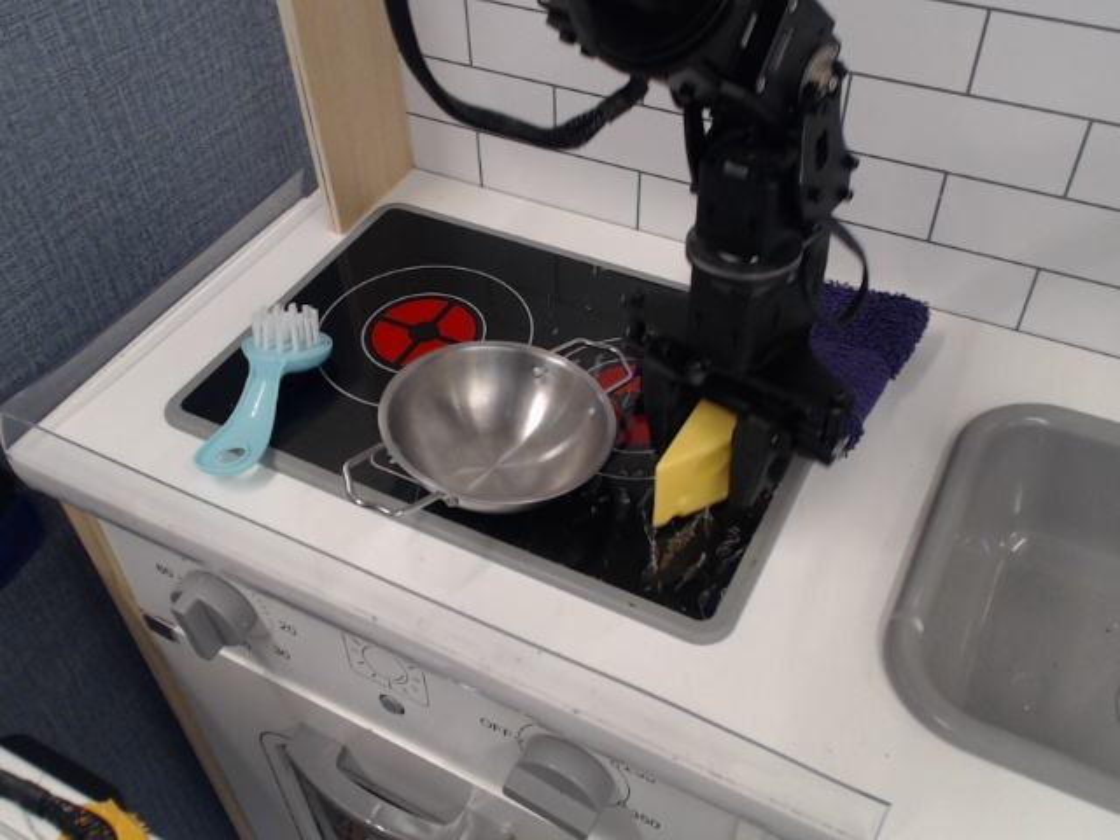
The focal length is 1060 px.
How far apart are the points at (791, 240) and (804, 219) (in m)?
0.02
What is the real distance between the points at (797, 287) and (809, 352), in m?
0.03
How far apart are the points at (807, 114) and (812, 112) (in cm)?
0.3
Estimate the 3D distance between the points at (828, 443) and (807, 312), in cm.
5.2
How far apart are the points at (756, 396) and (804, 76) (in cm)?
12.9
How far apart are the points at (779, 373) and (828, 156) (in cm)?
8.0
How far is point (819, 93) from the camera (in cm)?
31.7
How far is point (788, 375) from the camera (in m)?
0.38
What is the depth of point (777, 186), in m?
0.34
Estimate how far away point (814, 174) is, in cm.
33.8
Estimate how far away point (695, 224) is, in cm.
37.4
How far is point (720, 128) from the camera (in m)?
0.36
